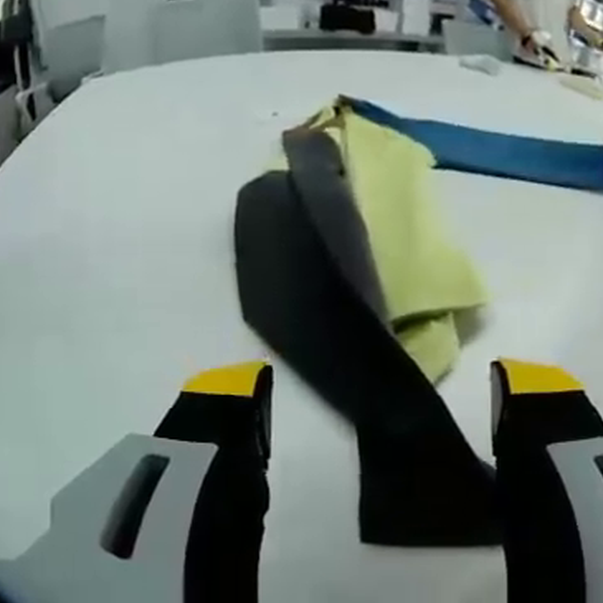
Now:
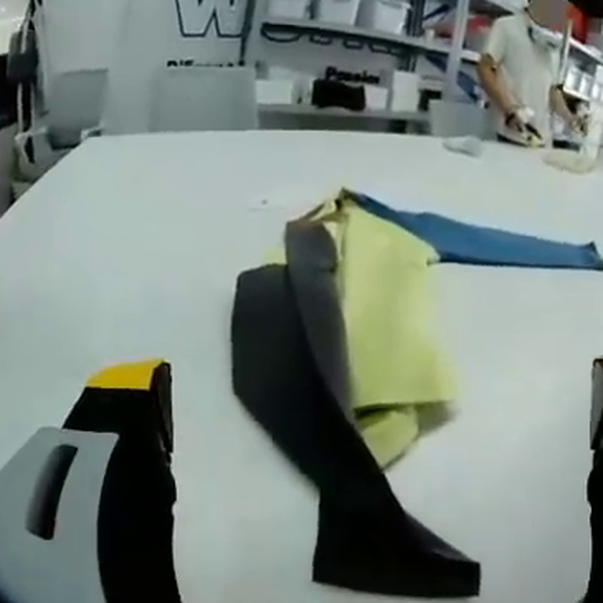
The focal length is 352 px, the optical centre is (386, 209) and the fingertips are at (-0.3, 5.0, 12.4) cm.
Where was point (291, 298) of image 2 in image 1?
[300, 205]
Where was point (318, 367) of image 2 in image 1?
[344, 276]
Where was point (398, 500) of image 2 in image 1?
[455, 422]
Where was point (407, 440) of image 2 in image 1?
[452, 351]
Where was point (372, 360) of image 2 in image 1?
[396, 265]
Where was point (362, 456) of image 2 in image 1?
[412, 376]
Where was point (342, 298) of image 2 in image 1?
[357, 199]
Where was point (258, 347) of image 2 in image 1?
[267, 262]
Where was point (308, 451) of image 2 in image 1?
[336, 382]
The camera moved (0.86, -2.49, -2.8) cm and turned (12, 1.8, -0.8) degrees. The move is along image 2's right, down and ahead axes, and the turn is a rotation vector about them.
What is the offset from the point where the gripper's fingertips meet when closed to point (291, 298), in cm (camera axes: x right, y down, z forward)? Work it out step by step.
Same point in image 1: (300, 205)
Lens distortion: too large to triangulate
Estimated depth ≈ 27.7 cm
Right of the camera ≈ -7.8 cm
Down from the camera ≈ 7.3 cm
From the fingertips = (right, down, depth) − fingertips = (-7.8, 7.3, 27.7) − (-0.3, 5.0, 12.4) = (-7.5, 2.3, 15.3) cm
Between the fingers? no
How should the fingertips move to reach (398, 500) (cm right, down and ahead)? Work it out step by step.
Same point in image 1: (455, 422)
Lens distortion: too large to triangulate
Estimated depth ≈ 15.3 cm
Right of the camera ≈ 0.7 cm
Down from the camera ≈ 17.0 cm
From the fingertips = (right, down, depth) − fingertips = (0.7, 17.0, 15.3) − (-0.3, 5.0, 12.4) = (1.0, 12.0, 2.9) cm
Between the fingers? no
